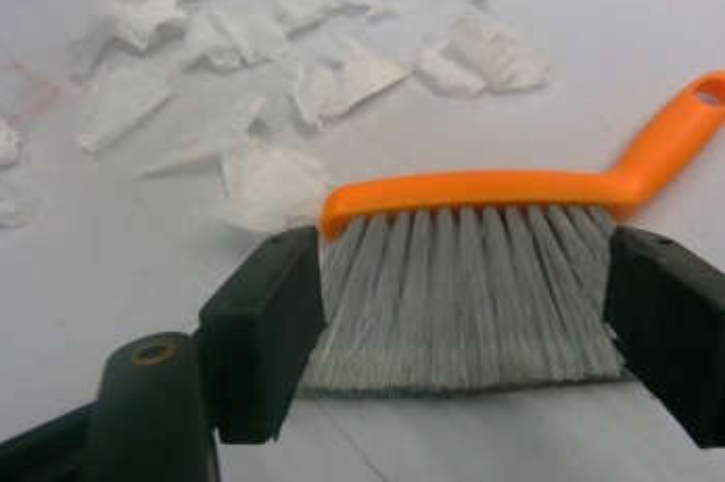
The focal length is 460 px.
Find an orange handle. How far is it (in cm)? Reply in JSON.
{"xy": [684, 126], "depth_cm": 19.4}
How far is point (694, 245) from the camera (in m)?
0.18
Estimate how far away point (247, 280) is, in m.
0.08
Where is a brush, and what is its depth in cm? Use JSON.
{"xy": [464, 268], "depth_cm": 15.0}
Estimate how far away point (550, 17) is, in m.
0.26
